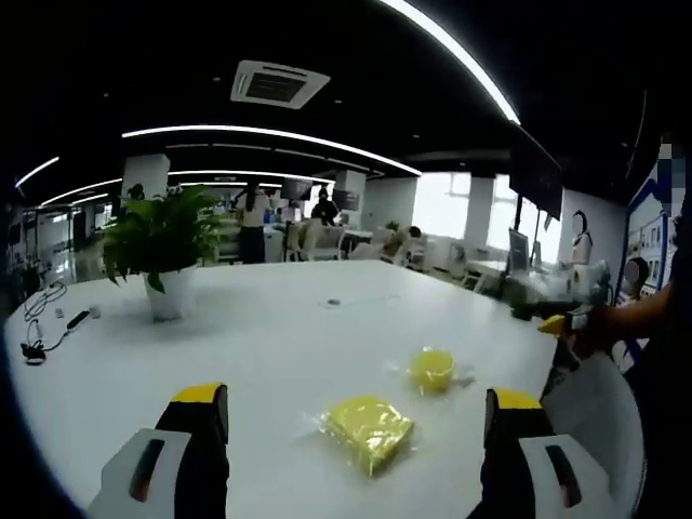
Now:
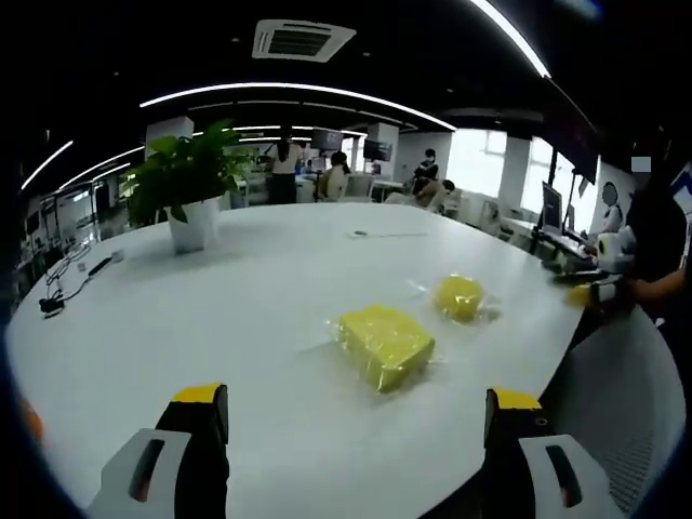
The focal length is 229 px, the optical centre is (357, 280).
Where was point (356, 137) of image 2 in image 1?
[324, 184]
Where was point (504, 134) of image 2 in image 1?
[468, 175]
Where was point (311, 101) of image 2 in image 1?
[283, 147]
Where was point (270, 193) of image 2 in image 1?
[241, 245]
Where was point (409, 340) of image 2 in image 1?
[391, 427]
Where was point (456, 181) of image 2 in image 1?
[422, 226]
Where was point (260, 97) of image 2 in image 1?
[234, 141]
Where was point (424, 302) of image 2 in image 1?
[400, 379]
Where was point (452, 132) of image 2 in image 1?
[417, 177]
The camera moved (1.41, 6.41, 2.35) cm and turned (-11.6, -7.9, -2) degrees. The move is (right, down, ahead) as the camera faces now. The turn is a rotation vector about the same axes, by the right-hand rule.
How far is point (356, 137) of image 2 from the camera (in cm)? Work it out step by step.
In image 1: (324, 184)
Lens distortion: too large to triangulate
Depth by eye: about 545.9 cm
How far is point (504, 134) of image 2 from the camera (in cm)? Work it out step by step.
In image 1: (468, 175)
Lens distortion: too large to triangulate
Depth by eye: about 327.9 cm
